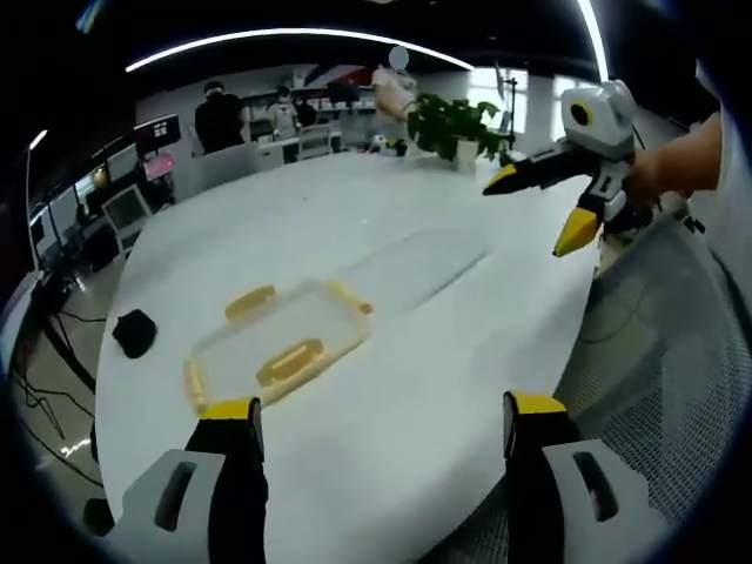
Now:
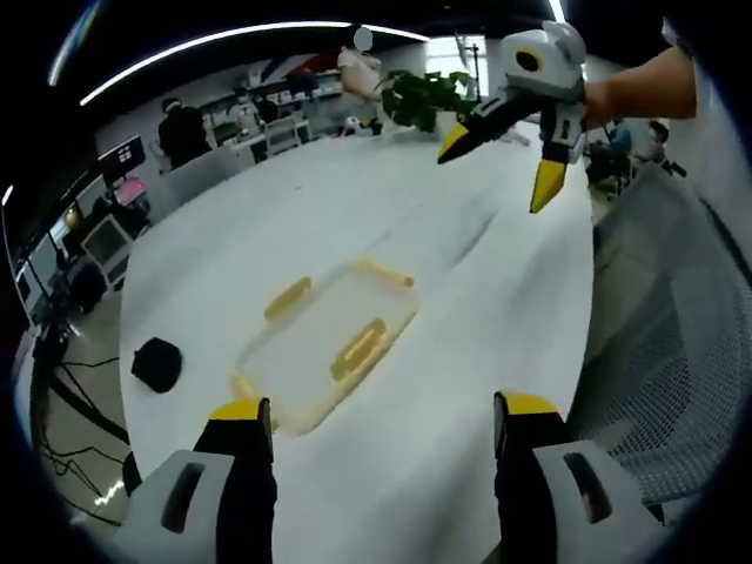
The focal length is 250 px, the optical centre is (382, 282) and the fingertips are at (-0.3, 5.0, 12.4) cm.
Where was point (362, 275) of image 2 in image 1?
[327, 295]
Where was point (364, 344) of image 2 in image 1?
[295, 359]
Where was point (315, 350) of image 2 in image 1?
[258, 354]
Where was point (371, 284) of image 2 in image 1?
[332, 305]
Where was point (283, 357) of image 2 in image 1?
[233, 354]
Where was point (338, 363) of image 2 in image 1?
[265, 371]
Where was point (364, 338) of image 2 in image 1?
[296, 353]
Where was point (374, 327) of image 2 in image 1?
[308, 344]
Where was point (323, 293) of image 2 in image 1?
[287, 304]
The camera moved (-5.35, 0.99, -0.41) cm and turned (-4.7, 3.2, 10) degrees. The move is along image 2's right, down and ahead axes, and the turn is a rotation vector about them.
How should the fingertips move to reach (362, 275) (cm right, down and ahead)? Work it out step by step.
Match in image 1: (327, 295)
Lens distortion: small
Corrected for the turn = (327, 295) rotated by (4.7, -3.2, -10) degrees = (314, 285)
Disparity in x = 314 - 362 = -48 px
Pixels from centre = 314 - 382 = -68 px
Depth = (focal length * move right - pixels from centre * move ahead) / disparity = (250 * (-5.35) - (-68) * (-0.41)) / (-48) = (-1337.5 - 27.88) / (-48) = -1365.38 / (-48) = 28.4 cm
Right of the camera = (x - centre x) * depth / focal length = (362 - 382) * 28.4 / 250 = -2.3 cm
Down from the camera = (y - centre y) * depth / focal length = (275 - 282) * 28.4 / 250 = -0.8 cm
From the fingertips = (right, down, depth) - fingertips = (-2.3, -0.8, 28.4) - (-0.3, 5.0, 12.4) = (-2.0, -5.8, 16.0) cm
If I closed now, would that point be between the fingertips? no
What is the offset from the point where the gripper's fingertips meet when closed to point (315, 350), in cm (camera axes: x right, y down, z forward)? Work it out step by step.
Match in image 1: (258, 354)
Lens distortion: too large to triangulate
Depth by eye ≈ 21.5 cm
Right of the camera ≈ -6.1 cm
Down from the camera ≈ 6.1 cm
From the fingertips = (right, down, depth) - fingertips = (-6.1, 6.1, 21.5) - (-0.3, 5.0, 12.4) = (-5.8, 1.1, 9.1) cm
If I closed now, would that point be between the fingertips? no
